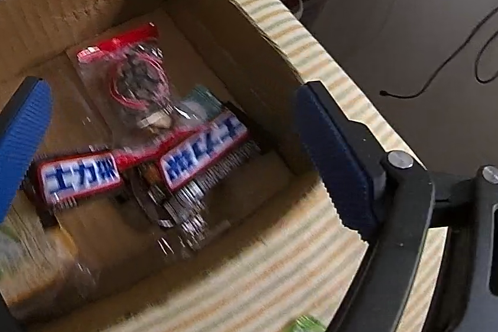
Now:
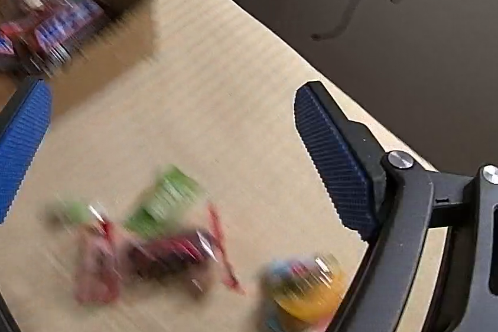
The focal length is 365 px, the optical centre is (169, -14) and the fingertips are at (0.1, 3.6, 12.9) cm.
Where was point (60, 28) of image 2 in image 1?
[195, 159]
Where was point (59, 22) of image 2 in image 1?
[194, 151]
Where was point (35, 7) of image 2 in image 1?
[159, 126]
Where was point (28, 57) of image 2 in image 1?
[145, 190]
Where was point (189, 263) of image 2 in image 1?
out of view
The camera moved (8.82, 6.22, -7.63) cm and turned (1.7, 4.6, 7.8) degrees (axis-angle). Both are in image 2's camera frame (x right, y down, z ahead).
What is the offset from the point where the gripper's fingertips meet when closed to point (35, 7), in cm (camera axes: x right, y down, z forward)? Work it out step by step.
Same point in image 1: (159, 126)
Lens distortion: small
Corrected for the turn = (159, 126) rotated by (-1.7, -4.6, -7.8) degrees = (150, 141)
Parallax in y = 141 − 7 = 134 px
Pixels from centre = 141 − (-14) = 155 px
Depth = (focal length × move down − pixels from centre × move ahead) ÷ parallax = (365 × 6.22 − 155 × (-7.63)) ÷ 134 = (2270.3 − (-1182.65)) ÷ 134 = 3452.95 ÷ 134 = 25.8 cm
Right of the camera ≈ -9.9 cm
Down from the camera ≈ 1.6 cm
From the fingertips = (right, down, depth) − fingertips = (-9.9, 1.6, 25.8) − (0.1, 3.6, 12.9) = (-10.0, -2.0, 12.9) cm
Is that point where the fingertips would close? no
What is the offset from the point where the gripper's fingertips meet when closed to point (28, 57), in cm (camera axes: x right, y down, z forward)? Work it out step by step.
Same point in image 1: (145, 190)
Lens distortion: too large to triangulate
Estimated depth ≈ 24.2 cm
Right of the camera ≈ -10.0 cm
Down from the camera ≈ 5.0 cm
From the fingertips = (right, down, depth) − fingertips = (-10.0, 5.0, 24.2) − (0.1, 3.6, 12.9) = (-10.1, 1.4, 11.3) cm
Is that point where the fingertips would close? no
